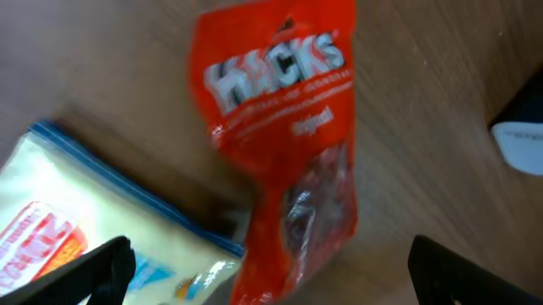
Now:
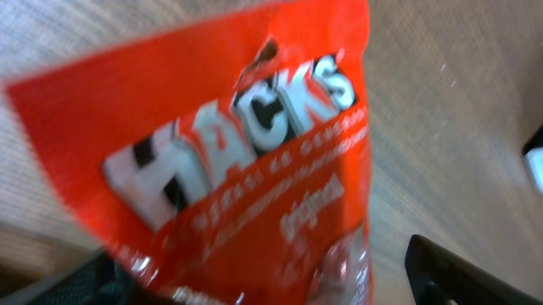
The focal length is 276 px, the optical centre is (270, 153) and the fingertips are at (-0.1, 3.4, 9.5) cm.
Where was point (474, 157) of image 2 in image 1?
[445, 126]
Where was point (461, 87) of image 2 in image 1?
[430, 66]
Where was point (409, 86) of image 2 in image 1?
[388, 62]
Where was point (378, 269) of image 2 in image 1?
[364, 217]
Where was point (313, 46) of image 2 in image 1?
[316, 25]
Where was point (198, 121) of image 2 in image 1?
[247, 60]
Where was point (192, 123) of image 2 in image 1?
[243, 60]
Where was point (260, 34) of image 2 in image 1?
[284, 13]
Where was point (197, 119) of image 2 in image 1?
[246, 58]
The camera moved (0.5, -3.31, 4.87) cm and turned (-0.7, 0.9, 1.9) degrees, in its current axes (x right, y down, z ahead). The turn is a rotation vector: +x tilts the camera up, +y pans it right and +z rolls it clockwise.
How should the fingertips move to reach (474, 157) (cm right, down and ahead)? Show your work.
In image 1: (445, 126)
Lens distortion: small
With the camera's turn undone = (445, 126) rotated by (0.7, -0.9, -1.9) degrees = (438, 117)
Parallax in y = 117 - 157 = -40 px
Pixels from centre = 117 - 153 = -36 px
Depth = (focal length · move down - pixels from centre · move ahead) / parallax = (276 · (-3.31) - (-36) · 4.87) / (-40) = (-913.56 - (-175.32)) / (-40) = -738.24 / (-40) = 18.5 cm
Right of the camera ≈ 13.9 cm
Down from the camera ≈ 0.2 cm
From the fingertips = (right, down, depth) - fingertips = (13.9, 0.2, 18.5) - (-0.1, 3.4, 9.5) = (14.0, -3.2, 9.0) cm
Between the fingers? no
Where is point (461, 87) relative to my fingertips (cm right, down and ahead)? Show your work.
In image 1: (430, 66)
Lens distortion: small
With the camera's turn undone = (430, 66) rotated by (0.7, -0.9, -1.9) degrees = (422, 58)
Parallax in x = 422 - 461 = -39 px
Pixels from centre = 422 - 270 = 152 px
Depth = (focal length · move right - pixels from centre · move ahead) / parallax = (276 · 0.5 - 152 · 4.87) / (-39) = (138 - 740.24) / (-39) = -602.24 / (-39) = 15.4 cm
Right of the camera = (x - centre x) · depth / focal length = (461 - 270) · 15.4 / 276 = 10.7 cm
Down from the camera = (y - centre y) · depth / focal length = (87 - 153) · 15.4 / 276 = -3.7 cm
From the fingertips = (right, down, depth) - fingertips = (10.7, -3.7, 15.4) - (-0.1, 3.4, 9.5) = (10.8, -7.1, 5.9) cm
Between the fingers? no
